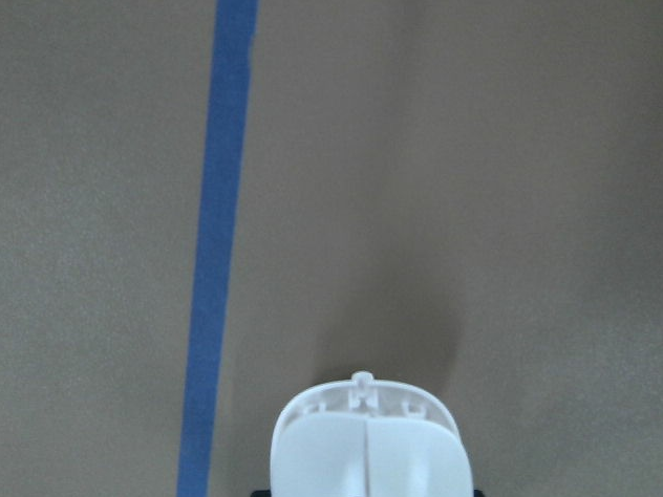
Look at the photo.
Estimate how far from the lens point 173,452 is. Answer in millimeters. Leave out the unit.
171
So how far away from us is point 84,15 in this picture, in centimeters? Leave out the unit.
13.4
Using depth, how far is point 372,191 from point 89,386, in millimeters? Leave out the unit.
116
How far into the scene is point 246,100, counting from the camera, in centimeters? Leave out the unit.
13.8
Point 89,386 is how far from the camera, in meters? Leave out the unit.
0.165
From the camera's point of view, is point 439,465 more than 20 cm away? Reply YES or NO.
NO
